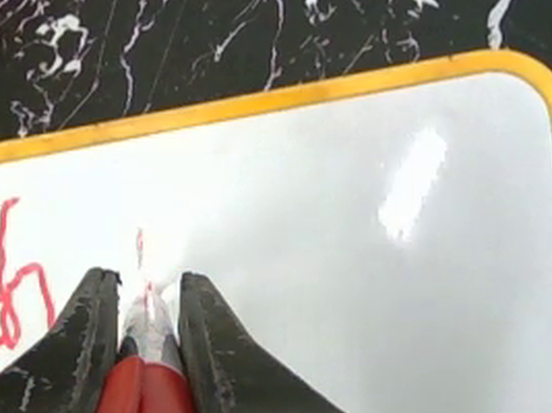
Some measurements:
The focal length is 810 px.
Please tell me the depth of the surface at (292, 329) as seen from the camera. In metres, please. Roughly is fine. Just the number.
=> 0.23
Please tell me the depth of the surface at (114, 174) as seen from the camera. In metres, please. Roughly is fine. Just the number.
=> 0.22
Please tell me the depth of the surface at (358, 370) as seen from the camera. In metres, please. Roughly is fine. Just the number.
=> 0.23
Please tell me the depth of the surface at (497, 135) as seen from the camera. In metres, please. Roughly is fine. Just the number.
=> 0.22
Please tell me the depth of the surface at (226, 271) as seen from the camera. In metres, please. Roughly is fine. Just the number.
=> 0.23
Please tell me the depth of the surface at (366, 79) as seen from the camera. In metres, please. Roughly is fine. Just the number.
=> 0.22
